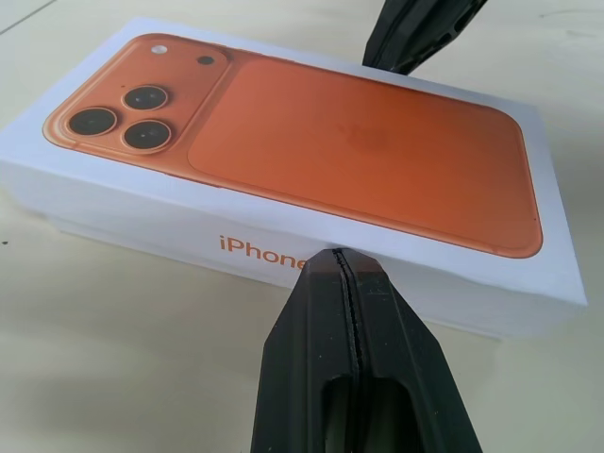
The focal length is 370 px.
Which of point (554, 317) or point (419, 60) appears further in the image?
point (419, 60)

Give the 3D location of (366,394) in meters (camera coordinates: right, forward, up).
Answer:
(0.010, 0.057, -0.026)

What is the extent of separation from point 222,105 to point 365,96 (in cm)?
5.2

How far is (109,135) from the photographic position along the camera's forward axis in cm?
11.6

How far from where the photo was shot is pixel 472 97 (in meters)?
0.143

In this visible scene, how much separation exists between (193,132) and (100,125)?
3.1 centimetres

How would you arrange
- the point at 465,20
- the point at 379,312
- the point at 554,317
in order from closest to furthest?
1. the point at 379,312
2. the point at 554,317
3. the point at 465,20

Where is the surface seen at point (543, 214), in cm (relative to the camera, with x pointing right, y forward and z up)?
(7.2, 11.0, 0.4)

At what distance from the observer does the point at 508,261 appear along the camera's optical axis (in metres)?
0.098

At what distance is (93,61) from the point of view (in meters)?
0.139

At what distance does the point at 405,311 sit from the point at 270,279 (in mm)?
60

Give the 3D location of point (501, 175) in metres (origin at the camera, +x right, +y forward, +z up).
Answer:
(0.064, 0.118, 0.017)

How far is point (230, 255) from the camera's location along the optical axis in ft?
0.375

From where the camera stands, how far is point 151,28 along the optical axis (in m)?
0.157

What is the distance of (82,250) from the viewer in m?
0.140

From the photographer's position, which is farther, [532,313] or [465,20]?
[465,20]

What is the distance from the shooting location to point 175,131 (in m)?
0.117

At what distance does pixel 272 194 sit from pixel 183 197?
2.4 cm

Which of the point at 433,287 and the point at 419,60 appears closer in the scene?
the point at 433,287

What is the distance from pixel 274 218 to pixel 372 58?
101 millimetres

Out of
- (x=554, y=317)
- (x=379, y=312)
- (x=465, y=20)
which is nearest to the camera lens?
(x=379, y=312)

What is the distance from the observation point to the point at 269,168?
109mm

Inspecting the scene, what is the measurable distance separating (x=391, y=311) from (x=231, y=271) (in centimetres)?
6.9
